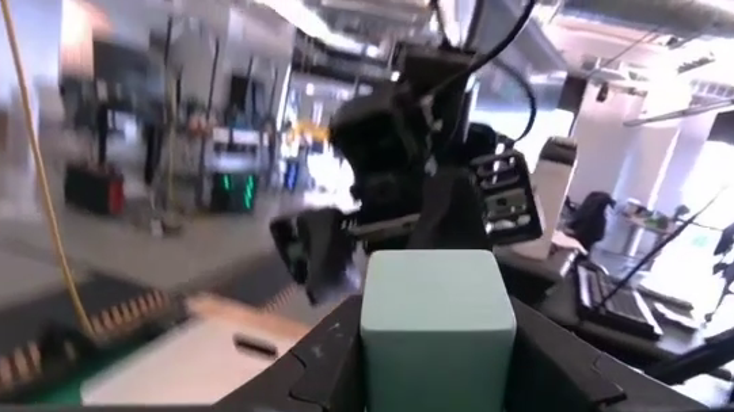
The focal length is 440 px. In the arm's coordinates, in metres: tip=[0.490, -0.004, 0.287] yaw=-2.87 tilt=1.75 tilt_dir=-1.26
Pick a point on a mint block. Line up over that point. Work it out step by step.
Mint block: at (436, 339)
Spot straight below the gripper: (428, 324)
Error right in the picture ~ -0.002 m
Error up in the picture ~ -0.024 m
Picture right, in the arm's axes = (cos(yaw), sin(yaw)) = (cos(-2.87), sin(-2.87)) = (-0.963, -0.268)
Picture up, in the arm's axes = (-sin(yaw), cos(yaw)) = (0.268, -0.963)
Move = error right * picture right + error up * picture up = -0.002 * (-0.963, -0.268) + (-0.024) * (0.268, -0.963) = (-0.005, 0.024) m
Target = tip + move = (0.490, -0.004) + (-0.005, 0.024) = (0.485, 0.020) m
Distance to move = sqrt((-0.005)**2 + 0.024**2) = 0.025 m
Lined up already (within 0.02 m)? 0.025 >= 0.02, so no
